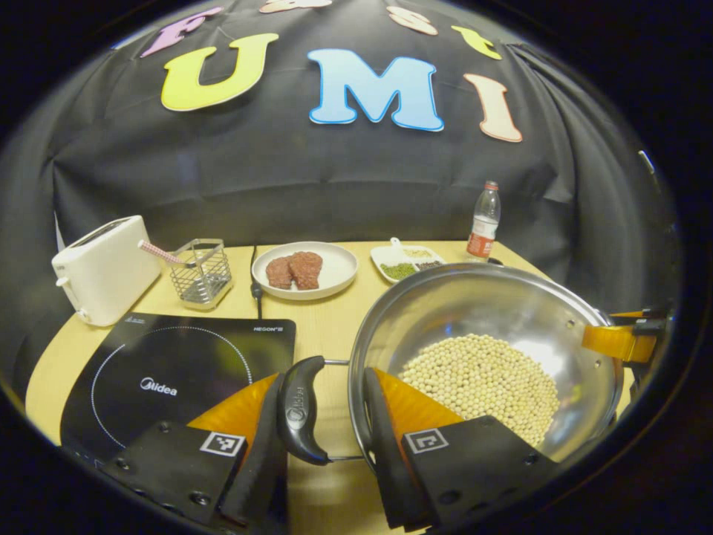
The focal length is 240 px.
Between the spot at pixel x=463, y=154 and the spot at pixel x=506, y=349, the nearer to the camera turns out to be the spot at pixel x=506, y=349.
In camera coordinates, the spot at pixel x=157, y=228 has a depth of 49.9 cm.
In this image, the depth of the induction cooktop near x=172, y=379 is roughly 16.2 cm.
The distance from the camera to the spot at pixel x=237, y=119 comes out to 41.5 cm.
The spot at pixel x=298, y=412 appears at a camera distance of 8.8 cm.
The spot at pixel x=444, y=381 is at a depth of 18.1 cm.
